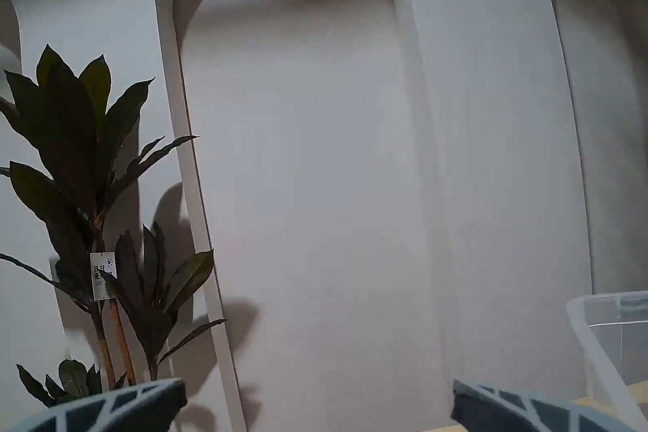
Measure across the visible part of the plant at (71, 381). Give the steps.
Actual span ≈ 20.4 cm
Opposite edges: (24, 386), (100, 378)
Apparent span = √((100 − 24)² + (386 − 378)²) = 76 px
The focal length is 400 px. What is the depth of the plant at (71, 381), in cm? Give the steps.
Depth = focal length × actual span ÷ apparent span = 400 × 20.4 ÷ 76 = 107.4 cm
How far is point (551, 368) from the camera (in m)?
1.378
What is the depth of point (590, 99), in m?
1.476
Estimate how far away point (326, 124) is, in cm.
142.6
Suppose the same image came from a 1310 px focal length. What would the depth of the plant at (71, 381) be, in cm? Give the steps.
Depth = focal length × actual span ÷ apparent span = 1310 × 20.4 ÷ 76 = 351.6 cm
